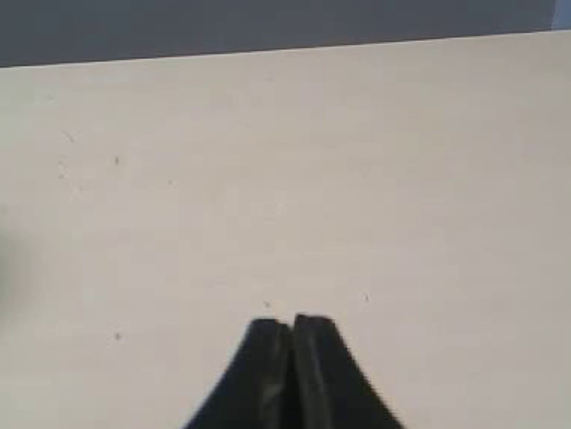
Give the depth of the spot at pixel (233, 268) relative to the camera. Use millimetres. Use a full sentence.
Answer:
The range from the camera to the spot at pixel (233, 268) is 423 millimetres.
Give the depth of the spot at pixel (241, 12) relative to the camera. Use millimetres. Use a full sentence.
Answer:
The range from the camera to the spot at pixel (241, 12) is 838 millimetres.
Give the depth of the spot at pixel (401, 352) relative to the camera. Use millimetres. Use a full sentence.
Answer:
The range from the camera to the spot at pixel (401, 352) is 365 millimetres.
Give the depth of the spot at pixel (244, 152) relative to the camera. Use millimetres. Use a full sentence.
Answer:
The range from the camera to the spot at pixel (244, 152) is 525 millimetres.
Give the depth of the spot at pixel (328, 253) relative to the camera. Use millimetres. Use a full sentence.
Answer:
The range from the camera to the spot at pixel (328, 253) is 429 millimetres.
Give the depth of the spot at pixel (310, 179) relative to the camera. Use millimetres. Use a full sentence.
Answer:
The range from the camera to the spot at pixel (310, 179) is 493 millimetres.
